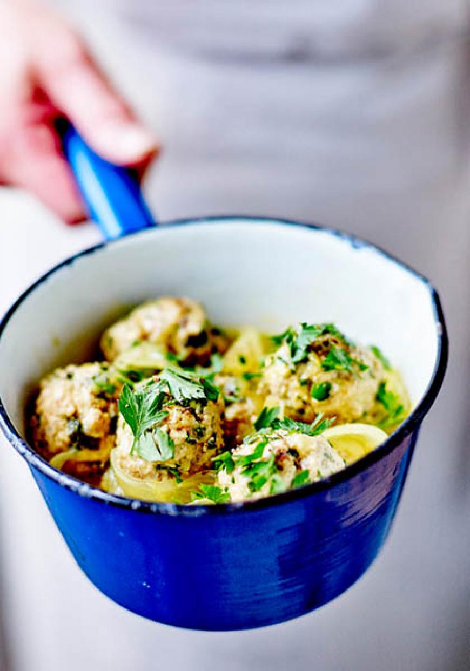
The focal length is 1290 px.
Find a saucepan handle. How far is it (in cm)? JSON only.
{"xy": [106, 188], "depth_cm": 53.4}
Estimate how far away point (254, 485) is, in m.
0.403
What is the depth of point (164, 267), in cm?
52.0
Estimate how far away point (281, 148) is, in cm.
67.4
